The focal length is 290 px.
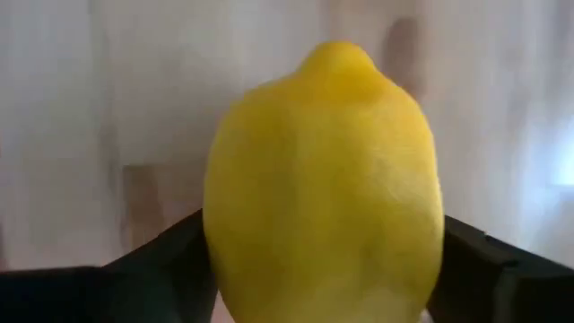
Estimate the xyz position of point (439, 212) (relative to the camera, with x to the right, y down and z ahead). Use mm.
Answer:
(35, 12, 69)

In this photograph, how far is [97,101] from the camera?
10.9cm

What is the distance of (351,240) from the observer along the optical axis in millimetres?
65

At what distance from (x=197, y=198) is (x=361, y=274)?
0.248 feet

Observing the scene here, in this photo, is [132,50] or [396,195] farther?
[132,50]

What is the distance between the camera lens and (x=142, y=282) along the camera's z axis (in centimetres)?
5.2

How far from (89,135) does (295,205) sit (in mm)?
93

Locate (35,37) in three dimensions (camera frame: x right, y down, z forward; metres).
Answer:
(-0.093, -0.046, 0.105)

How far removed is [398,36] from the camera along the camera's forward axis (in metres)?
0.12

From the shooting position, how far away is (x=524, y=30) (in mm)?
126

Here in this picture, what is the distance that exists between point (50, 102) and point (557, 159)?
0.713ft

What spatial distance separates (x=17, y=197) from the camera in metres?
0.11

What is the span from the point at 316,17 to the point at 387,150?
0.246 ft

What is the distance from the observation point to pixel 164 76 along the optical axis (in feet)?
0.36

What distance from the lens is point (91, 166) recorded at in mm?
111

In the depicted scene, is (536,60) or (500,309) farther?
(536,60)

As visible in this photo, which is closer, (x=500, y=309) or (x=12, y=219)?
(x=500, y=309)
